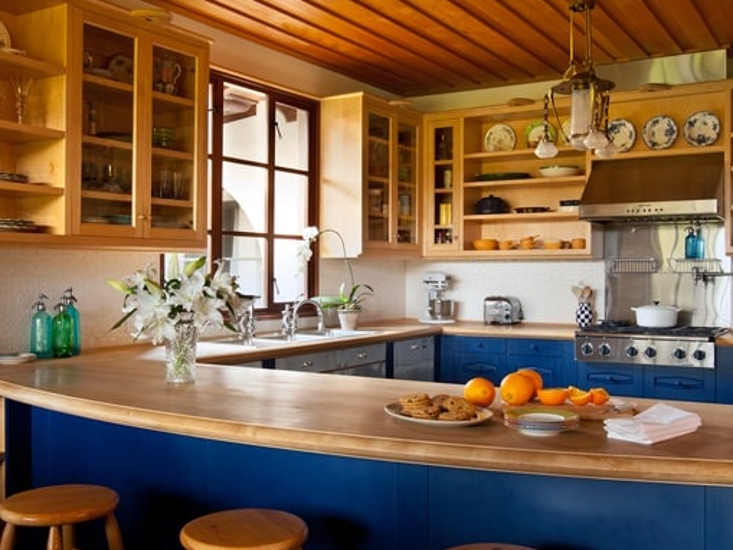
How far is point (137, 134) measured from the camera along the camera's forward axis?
4.03 meters

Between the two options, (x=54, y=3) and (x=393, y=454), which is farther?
(x=54, y=3)

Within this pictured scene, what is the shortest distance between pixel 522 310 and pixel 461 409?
4606 mm

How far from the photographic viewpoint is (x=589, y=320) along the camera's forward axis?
6.21m

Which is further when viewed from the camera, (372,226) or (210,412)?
(372,226)

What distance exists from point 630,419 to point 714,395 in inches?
139

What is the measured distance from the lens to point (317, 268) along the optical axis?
19.9 feet

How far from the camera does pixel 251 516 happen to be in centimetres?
222

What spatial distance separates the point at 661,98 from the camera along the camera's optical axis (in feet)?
19.3

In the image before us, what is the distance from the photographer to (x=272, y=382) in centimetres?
303

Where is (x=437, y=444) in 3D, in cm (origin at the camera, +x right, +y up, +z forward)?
(17, -42, 199)

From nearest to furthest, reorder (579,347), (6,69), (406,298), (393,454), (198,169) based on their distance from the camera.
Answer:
(393,454) < (6,69) < (198,169) < (579,347) < (406,298)

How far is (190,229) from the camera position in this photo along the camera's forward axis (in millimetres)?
4364

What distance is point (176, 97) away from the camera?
4269 mm

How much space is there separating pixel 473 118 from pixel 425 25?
1666 mm

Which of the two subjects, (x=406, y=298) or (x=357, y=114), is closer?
(x=357, y=114)

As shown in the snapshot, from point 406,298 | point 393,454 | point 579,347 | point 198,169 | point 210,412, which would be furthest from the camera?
point 406,298

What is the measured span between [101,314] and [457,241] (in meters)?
3.15

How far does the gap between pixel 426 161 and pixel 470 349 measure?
1612 millimetres

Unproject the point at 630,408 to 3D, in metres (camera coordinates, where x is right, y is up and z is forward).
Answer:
(0.80, -0.41, 2.48)

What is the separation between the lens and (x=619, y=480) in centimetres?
204

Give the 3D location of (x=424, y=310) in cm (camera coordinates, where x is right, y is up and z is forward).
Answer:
(51, -31, 719)

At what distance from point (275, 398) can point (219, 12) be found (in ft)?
9.77
